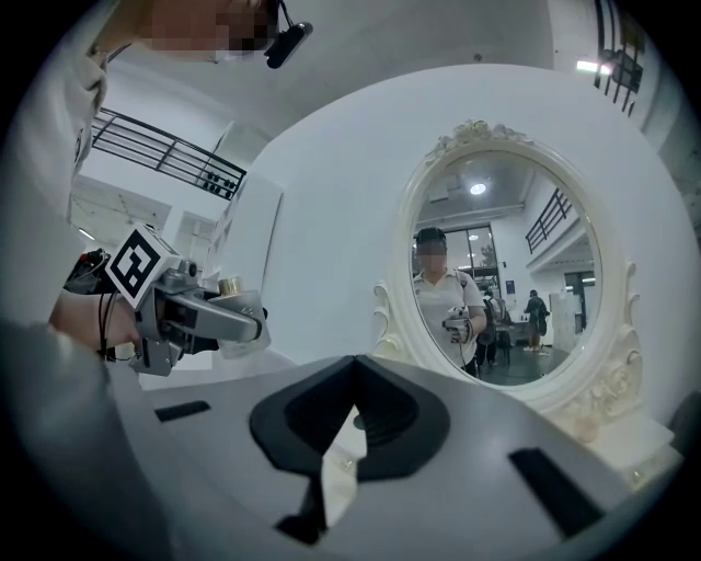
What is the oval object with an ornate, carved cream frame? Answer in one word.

Mirror

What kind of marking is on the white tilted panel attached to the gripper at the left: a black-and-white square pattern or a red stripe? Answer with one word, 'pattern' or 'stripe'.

Pattern

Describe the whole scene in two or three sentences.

A fisheye view looks past a gripper's dark jaws toward a cream dressing-table mirror with a carved frame in a bright, white-walled room. A person leans in from the left, with a second gripper bearing a black-and-white marker near their hand. The mirror reflects a person in a light shirt, with other people farther back, and black railings run along an upper level.

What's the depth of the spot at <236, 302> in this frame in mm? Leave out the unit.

165

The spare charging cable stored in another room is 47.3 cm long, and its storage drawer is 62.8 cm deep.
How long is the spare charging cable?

47.3 cm

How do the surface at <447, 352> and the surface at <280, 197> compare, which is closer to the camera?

surface at <447, 352>

